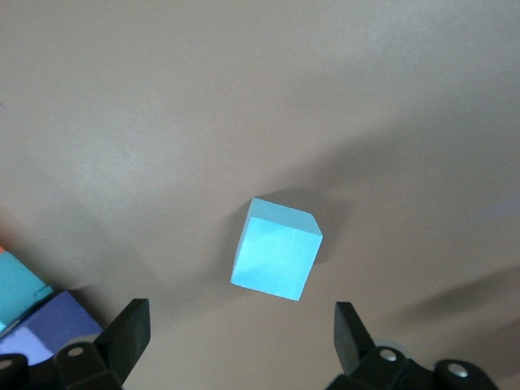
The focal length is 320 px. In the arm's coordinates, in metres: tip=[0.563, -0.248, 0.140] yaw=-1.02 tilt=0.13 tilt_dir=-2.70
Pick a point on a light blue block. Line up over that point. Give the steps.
Light blue block: pixel (280, 240)
Going straight down, the gripper lands at: (251, 252)
Offset right in the image ≈ 0.024 m
Offset up in the image ≈ 0.010 m
Image right, in the arm's axes = (cos(yaw), sin(yaw)) = (cos(-1.02), sin(-1.02)) = (0.523, -0.852)
Image up, in the arm's axes = (-sin(yaw), cos(yaw)) = (0.852, 0.523)
Move = offset right · image right + offset up · image up = 0.024 · (0.523, -0.852) + 0.010 · (0.852, 0.523) = (0.021, -0.015) m
Goal = tip + move = (0.563, -0.248) + (0.021, -0.015) = (0.584, -0.263) m
Distance to move = √(0.021² + (-0.015)²) = 0.026 m
Lined up already (within 0.02 m)? 0.026 ≥ 0.02, so no
